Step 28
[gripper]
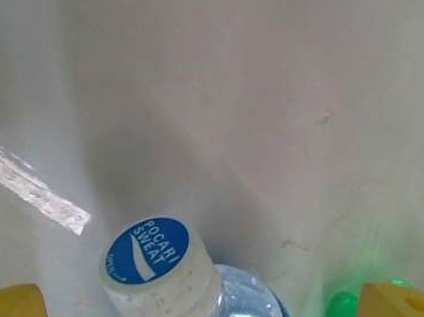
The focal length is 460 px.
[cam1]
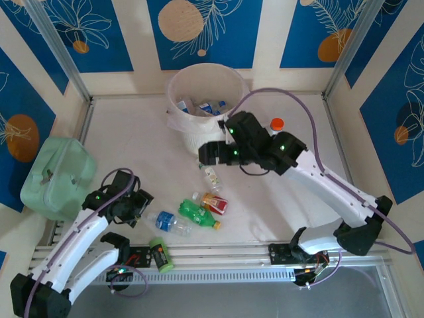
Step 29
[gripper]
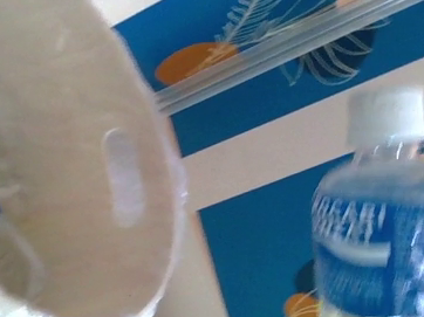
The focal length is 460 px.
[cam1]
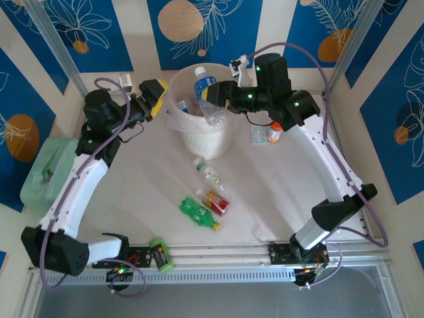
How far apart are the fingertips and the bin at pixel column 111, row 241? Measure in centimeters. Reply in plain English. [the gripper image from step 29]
About 27.7 cm straight-line.
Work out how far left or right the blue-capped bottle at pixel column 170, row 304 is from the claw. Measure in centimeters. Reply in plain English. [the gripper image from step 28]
About 0.7 cm left.
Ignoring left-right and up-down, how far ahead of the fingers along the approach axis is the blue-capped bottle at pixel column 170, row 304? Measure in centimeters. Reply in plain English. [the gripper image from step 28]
Around 1.8 cm to go.
